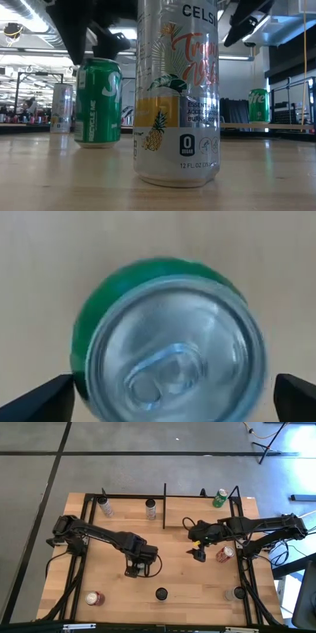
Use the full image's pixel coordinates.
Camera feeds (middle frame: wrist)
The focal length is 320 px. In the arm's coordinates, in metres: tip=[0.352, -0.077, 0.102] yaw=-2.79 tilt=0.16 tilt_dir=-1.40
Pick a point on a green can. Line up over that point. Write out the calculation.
Green can: pixel (168, 352)
Spot straight below the gripper: (170, 387)
Error right in the picture ≈ -0.002 m
Error up in the picture ≈ 0.015 m
Picture right, in the arm's axes = (cos(yaw), sin(yaw)) = (cos(-2.79), sin(-2.79)) = (-0.939, -0.344)
Picture up, in the arm's axes = (-sin(yaw), cos(yaw)) = (0.344, -0.939)
Move = error right · picture right + error up · picture up = -0.002 · (-0.939, -0.344) + 0.015 · (0.344, -0.939) = (0.007, -0.013) m
Goal = tip + move = (0.352, -0.077) + (0.007, -0.013) = (0.359, -0.090) m
Length of the move = √(0.007² + (-0.013)²) = 0.015 m
Lined up already (within 0.02 m)? 0.015 < 0.02, so yes
